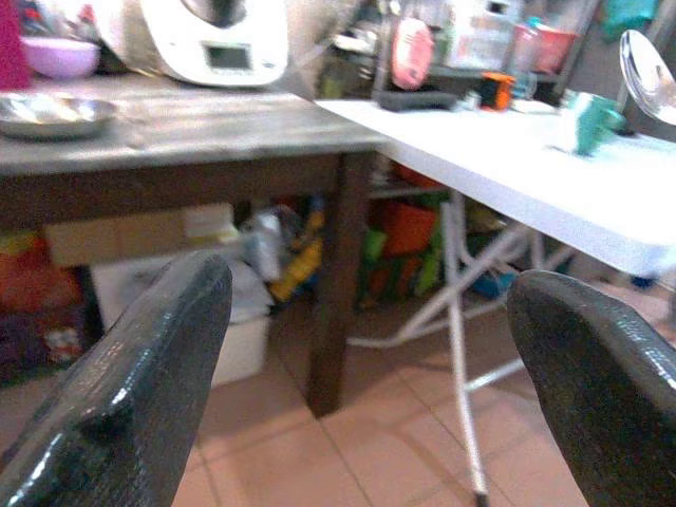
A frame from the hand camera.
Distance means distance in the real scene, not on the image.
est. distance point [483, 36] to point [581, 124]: 53 centimetres
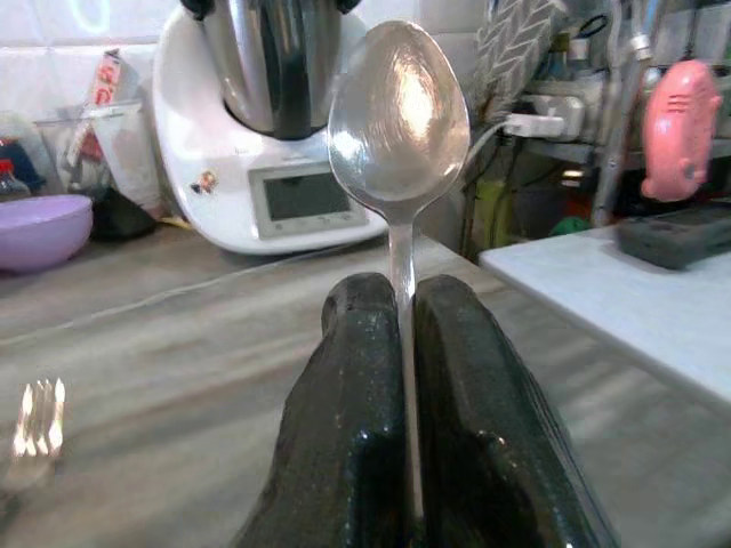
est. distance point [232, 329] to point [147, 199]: 37 centimetres
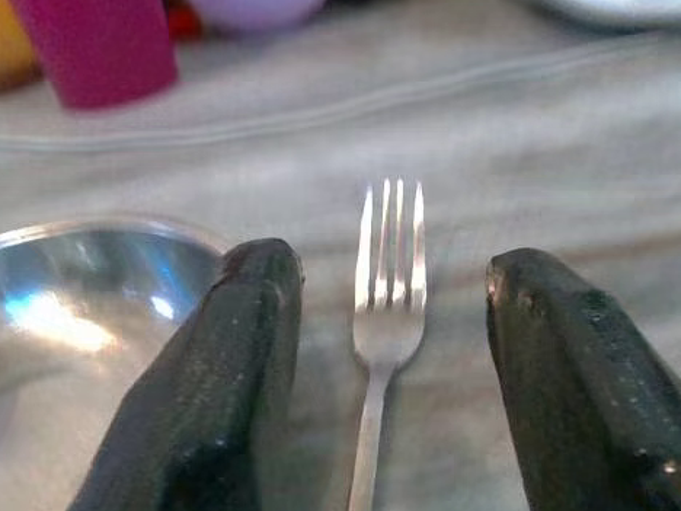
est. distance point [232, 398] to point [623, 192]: 21 centimetres
